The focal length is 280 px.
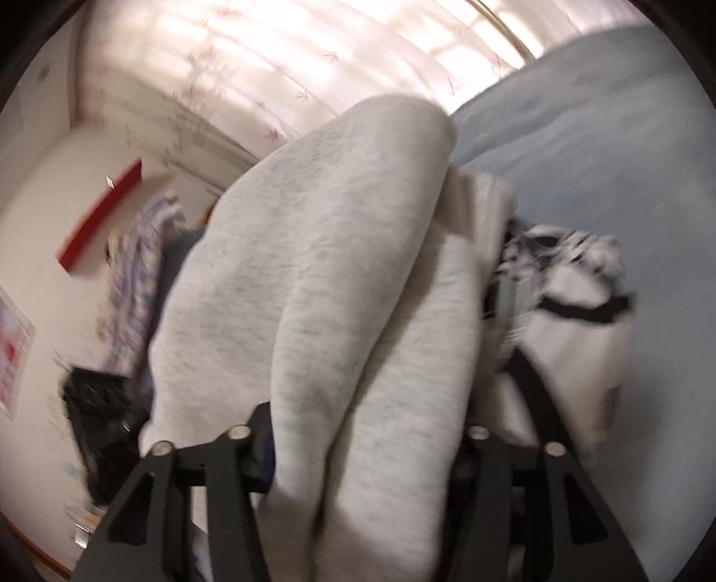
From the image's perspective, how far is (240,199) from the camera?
0.158 m

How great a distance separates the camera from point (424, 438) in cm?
7.6

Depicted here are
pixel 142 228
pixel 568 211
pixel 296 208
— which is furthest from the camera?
pixel 142 228

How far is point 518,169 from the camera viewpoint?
35.0 cm

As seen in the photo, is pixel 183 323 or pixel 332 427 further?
pixel 183 323

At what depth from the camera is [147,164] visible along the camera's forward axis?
1.032 meters

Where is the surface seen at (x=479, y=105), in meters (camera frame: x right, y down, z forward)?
(0.355, -0.596, 0.584)

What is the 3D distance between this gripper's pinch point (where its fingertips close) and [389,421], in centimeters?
4.7

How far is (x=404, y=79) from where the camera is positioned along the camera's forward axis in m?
0.604

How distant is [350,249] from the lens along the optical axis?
0.335ft

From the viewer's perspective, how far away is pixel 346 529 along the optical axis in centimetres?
7.0

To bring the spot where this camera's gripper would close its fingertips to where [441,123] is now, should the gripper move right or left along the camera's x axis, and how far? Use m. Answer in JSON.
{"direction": "right", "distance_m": 0.045}

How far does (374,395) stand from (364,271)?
1.73 inches

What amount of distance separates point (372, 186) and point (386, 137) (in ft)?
0.111

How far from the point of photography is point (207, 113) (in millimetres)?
779

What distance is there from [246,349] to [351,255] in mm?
67

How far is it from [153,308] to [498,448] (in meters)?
0.723

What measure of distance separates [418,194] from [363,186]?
0.025 metres

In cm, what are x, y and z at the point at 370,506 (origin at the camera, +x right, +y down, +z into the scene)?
(0.4, 6.4, 7.1)

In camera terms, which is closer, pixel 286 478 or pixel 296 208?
pixel 286 478

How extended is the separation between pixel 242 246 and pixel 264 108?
38.38 inches

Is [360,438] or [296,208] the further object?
[296,208]

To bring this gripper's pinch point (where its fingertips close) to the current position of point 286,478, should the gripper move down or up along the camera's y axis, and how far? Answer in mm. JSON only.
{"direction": "down", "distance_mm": 21}

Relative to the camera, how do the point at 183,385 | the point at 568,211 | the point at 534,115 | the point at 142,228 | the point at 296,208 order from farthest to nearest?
1. the point at 142,228
2. the point at 534,115
3. the point at 568,211
4. the point at 296,208
5. the point at 183,385

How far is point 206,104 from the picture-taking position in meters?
0.738

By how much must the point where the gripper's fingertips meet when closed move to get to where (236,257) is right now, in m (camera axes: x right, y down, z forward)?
(-0.069, -0.065, 0.012)

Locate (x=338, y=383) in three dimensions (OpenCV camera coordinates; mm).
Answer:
(-7, 25, 91)
